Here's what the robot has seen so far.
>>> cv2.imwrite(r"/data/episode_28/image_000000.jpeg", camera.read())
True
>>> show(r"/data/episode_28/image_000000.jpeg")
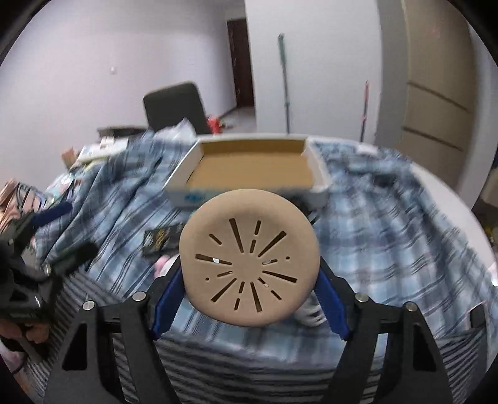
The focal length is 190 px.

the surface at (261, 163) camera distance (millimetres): 381
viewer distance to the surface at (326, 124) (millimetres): 1247
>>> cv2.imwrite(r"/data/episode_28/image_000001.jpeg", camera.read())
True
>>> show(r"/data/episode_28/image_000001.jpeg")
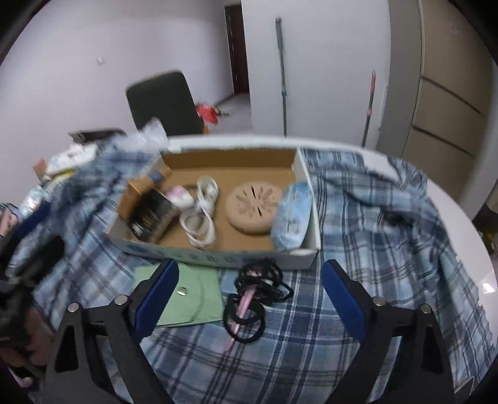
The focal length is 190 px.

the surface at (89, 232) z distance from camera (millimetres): 223
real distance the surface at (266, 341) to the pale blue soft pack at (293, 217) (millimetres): 120
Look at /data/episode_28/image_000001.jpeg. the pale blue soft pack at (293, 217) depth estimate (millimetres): 181
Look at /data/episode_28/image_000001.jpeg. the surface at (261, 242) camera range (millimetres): 216
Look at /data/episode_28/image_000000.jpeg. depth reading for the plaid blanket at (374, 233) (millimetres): 221
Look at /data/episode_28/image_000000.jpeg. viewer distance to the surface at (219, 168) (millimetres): 379
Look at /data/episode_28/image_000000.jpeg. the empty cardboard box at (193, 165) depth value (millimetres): 378
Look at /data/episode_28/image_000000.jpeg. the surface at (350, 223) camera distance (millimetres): 239
